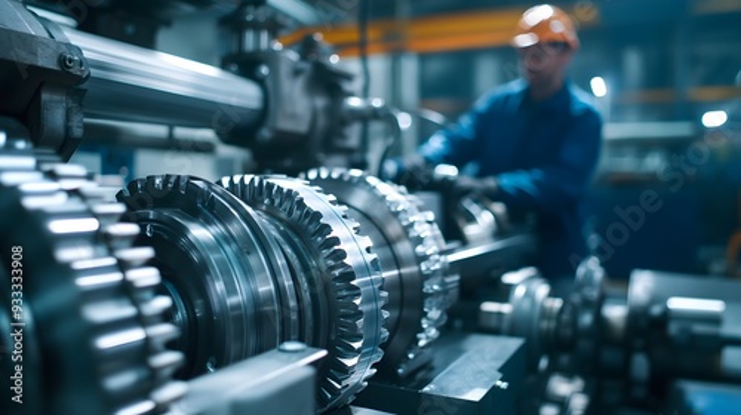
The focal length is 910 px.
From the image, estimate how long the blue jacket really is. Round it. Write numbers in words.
fifty-nine centimetres
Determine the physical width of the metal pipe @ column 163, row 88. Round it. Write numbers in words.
twelve centimetres
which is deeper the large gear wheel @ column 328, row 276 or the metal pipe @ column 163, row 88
the metal pipe
